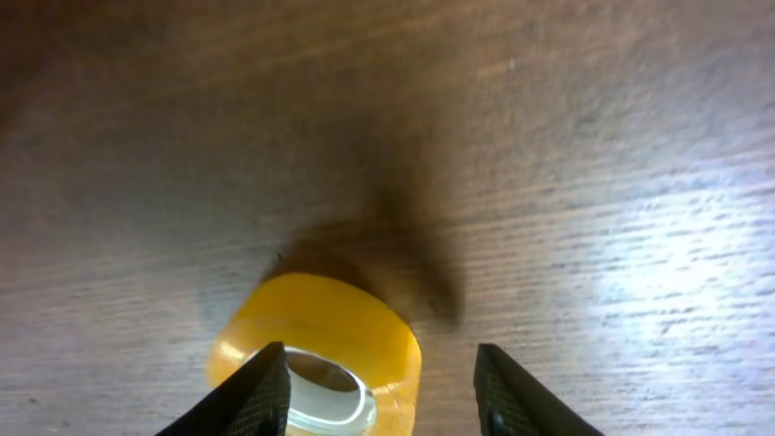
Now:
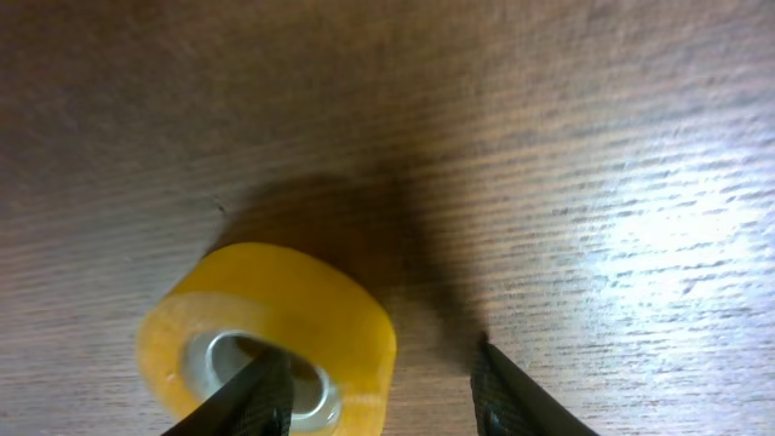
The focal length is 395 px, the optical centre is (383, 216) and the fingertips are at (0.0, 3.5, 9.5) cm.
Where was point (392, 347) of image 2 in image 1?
[418, 361]
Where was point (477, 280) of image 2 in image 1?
[490, 318]
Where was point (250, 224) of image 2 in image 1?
[302, 266]
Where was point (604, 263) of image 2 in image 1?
[595, 307]
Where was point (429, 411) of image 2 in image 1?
[446, 429]
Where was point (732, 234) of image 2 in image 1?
[698, 287]
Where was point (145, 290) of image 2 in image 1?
[207, 319]
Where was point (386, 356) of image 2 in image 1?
[413, 368]
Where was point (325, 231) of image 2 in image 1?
[363, 274]
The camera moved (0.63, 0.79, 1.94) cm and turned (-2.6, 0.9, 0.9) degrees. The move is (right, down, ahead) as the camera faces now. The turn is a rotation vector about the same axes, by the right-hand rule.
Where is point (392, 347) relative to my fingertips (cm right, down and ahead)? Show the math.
Same point in image 1: (418, 361)
Lens distortion: small
With the camera's turn undone = (418, 361) rotated by (2.6, -0.9, -0.9) degrees = (413, 340)
Shift in x = 413 - 392 = 21 px
Pixels from centre = 413 - 383 = 30 px
Depth = (focal length * move right - pixels from centre * move ahead) / shift = (395 * 0.63 - 30 * 1.94) / 21 = (248.85 - 58.2) / 21 = 190.65 / 21 = 9.1 cm
Right of the camera = (x - centre x) * depth / focal length = (392 - 383) * 9.1 / 395 = 0.2 cm
Down from the camera = (y - centre y) * depth / focal length = (347 - 216) * 9.1 / 395 = 3.0 cm
From the fingertips = (right, down, depth) - fingertips = (0.2, 3.0, 9.1) - (0.0, 3.5, 9.5) = (0.2, -0.5, -0.4) cm
Between the fingers? yes
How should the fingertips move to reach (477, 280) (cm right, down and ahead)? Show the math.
Same point in image 1: (490, 318)
Lens distortion: small
With the camera's turn undone = (490, 318) rotated by (2.6, -0.9, -0.9) degrees = (484, 297)
Shift in y = 297 - 280 = 17 px
Pixels from centre = 297 - 216 = 81 px
Depth = (focal length * move down - pixels from centre * move ahead) / shift = (395 * 0.79 - 81 * 1.94) / 17 = (312.05 - 157.14) / 17 = 154.91 / 17 = 9.1 cm
Right of the camera = (x - centre x) * depth / focal length = (477 - 383) * 9.1 / 395 = 2.2 cm
Down from the camera = (y - centre y) * depth / focal length = (280 - 216) * 9.1 / 395 = 1.5 cm
From the fingertips = (right, down, depth) - fingertips = (2.2, 1.5, 9.1) - (0.0, 3.5, 9.5) = (2.2, -2.0, -0.4) cm
Between the fingers? no
